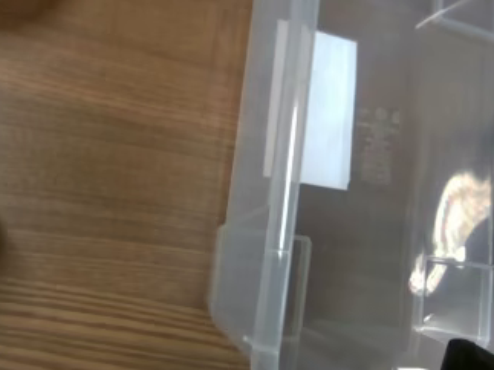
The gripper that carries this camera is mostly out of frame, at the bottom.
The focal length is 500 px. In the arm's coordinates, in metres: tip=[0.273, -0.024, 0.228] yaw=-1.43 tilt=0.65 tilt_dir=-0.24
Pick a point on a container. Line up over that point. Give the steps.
Container: pixel (464, 31)
Going straight down, the gripper lands at: (101, 286)
Gap right in the picture ≈ 0.303 m
Gap up in the picture ≈ 0.220 m
Picture right, in the arm's axes = (cos(yaw), sin(yaw)) = (cos(-1.43), sin(-1.43)) = (0.140, -0.990)
Picture up, in the arm's axes = (-sin(yaw), cos(yaw)) = (0.990, 0.140)
Move = gap right × picture right + gap up × picture up = 0.303 × (0.140, -0.990) + 0.220 × (0.990, 0.140) = (0.260, -0.269) m
Target = tip + move = (0.273, -0.024) + (0.260, -0.269) = (0.533, -0.293) m
Distance to move = √(0.260² + (-0.269)²) = 0.374 m
Lined up already (within 0.02 m)? 0.374 ≥ 0.02, so no
